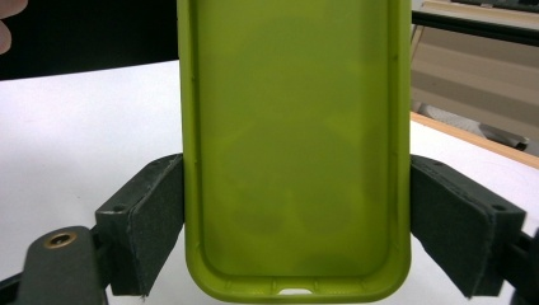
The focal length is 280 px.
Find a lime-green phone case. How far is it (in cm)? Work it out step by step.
Pixel: (294, 64)
Edge pixels: (184, 151), (407, 151)
Size in pixels = 407 - 184 = 223 px
Physical size ≈ 7.0 cm
Depth = focal length × physical size / size in pixels = 280 × 7.0 / 223 = 8.8 cm
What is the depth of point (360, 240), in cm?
9.5
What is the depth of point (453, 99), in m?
1.249
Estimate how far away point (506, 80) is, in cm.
109.4
